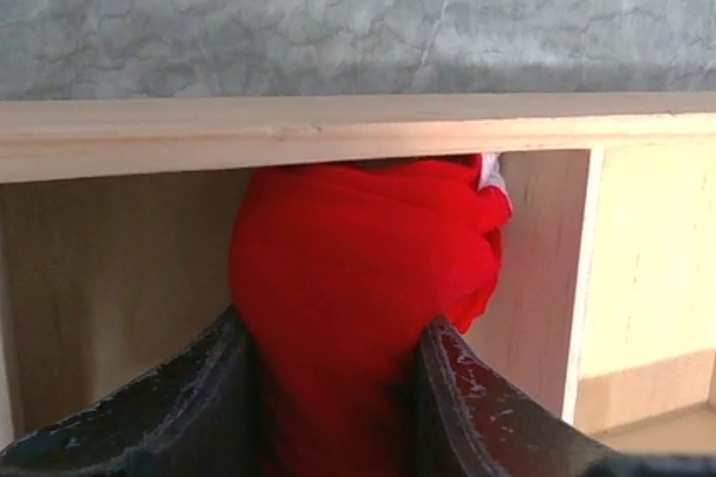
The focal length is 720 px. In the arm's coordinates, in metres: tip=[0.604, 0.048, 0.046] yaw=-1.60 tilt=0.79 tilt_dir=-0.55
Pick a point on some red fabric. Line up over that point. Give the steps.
Red fabric: pixel (365, 244)
Where the gripper would land: (298, 278)
Offset right in the image ≈ -0.008 m (as if seen from straight overhead; perspective puts the point's pixel right of the landing spot)
Offset up in the image ≈ 0.021 m
Image right, in the arm's axes = (cos(yaw), sin(yaw)) = (cos(-1.60), sin(-1.60)) = (-0.029, -1.000)
Image up, in the arm's axes = (-sin(yaw), cos(yaw)) = (1.000, -0.029)
Move = offset right · image right + offset up · image up = -0.008 · (-0.029, -1.000) + 0.021 · (1.000, -0.029) = (0.021, 0.007) m
Goal = tip + move = (0.604, 0.048) + (0.021, 0.007) = (0.625, 0.055) m
Length of the move = √(0.021² + 0.007²) = 0.022 m
Lined up before the move (within 0.02 m)? 0.022 ≥ 0.02, so no
